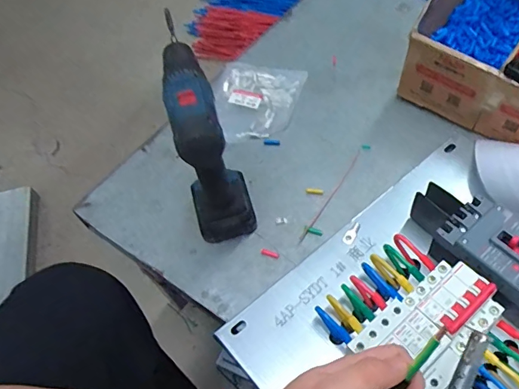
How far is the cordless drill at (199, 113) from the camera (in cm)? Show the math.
Edge pixels: (164, 9), (233, 239)
Physical size ≈ 27.7 cm
Size in the image = √((233 - 164)² + (239 - 9)²) = 240 px
Focal length ≈ 460 px
Depth = focal length · physical size / size in the image = 460 · 27.7 / 240 = 53.1 cm
